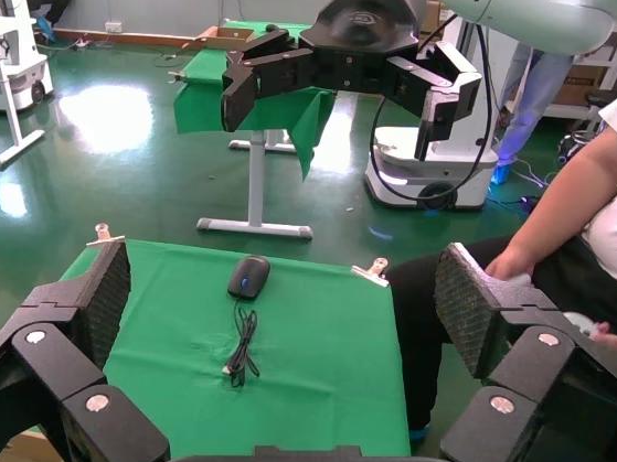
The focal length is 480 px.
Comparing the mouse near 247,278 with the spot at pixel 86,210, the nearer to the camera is the mouse near 247,278.
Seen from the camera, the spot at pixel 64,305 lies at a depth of 11 cm.
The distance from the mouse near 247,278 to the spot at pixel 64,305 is 71 cm.
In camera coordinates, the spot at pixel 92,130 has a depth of 296 cm.
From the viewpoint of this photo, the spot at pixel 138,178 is 255 cm away.
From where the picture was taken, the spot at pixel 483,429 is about 8 cm away.
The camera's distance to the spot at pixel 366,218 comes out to 236 cm.
